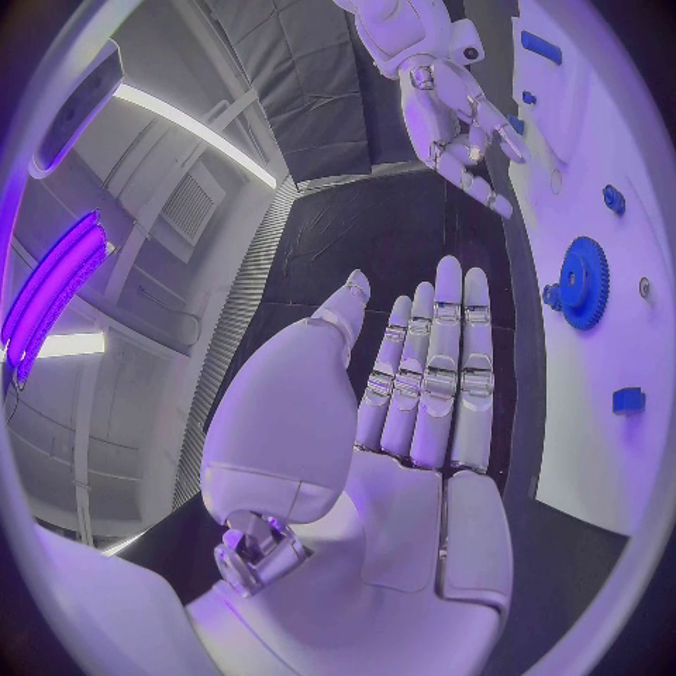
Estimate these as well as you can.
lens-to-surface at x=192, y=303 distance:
138.9 centimetres
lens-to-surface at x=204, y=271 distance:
146.5 centimetres
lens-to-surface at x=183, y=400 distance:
119.2 centimetres
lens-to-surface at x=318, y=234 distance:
110.3 centimetres
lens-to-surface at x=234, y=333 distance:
119.2 centimetres
